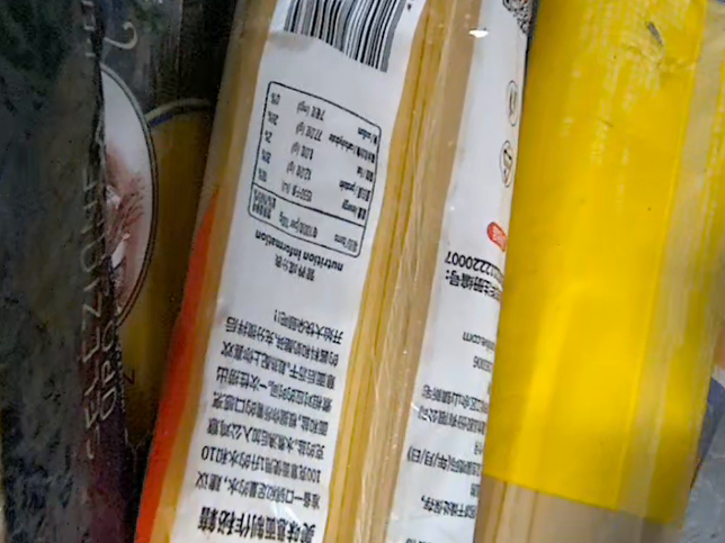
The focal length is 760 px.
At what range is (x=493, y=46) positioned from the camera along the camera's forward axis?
7.45 inches

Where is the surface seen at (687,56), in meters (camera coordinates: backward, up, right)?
(-0.219, 0.058, 0.091)

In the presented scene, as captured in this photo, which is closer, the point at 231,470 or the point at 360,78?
the point at 231,470

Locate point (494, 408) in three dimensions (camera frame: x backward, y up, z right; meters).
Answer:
(-0.191, -0.030, 0.031)

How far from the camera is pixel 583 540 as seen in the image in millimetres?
203

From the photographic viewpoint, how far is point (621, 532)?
0.210 m

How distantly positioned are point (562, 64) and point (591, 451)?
9.5cm

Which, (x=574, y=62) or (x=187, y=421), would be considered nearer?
(x=187, y=421)

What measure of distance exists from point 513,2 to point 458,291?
0.073 metres

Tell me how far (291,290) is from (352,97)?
4.3 centimetres

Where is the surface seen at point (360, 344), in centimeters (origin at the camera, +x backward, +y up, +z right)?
(-16.5, -1.4, -0.1)

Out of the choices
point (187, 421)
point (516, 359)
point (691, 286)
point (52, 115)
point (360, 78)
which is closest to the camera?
point (52, 115)

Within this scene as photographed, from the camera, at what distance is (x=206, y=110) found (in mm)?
173

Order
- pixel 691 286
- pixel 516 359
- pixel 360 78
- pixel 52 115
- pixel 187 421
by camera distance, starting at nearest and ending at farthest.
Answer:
pixel 52 115, pixel 187 421, pixel 360 78, pixel 516 359, pixel 691 286

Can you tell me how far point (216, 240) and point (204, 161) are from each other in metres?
0.027

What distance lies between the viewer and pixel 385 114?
0.171 meters

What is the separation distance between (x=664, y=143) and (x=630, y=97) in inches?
0.64

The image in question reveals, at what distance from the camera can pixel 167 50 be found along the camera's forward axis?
0.162 metres

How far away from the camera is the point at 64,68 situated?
0.107 meters

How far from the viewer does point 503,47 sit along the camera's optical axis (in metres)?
0.192

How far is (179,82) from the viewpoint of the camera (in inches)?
6.55

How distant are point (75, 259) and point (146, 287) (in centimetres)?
4.5
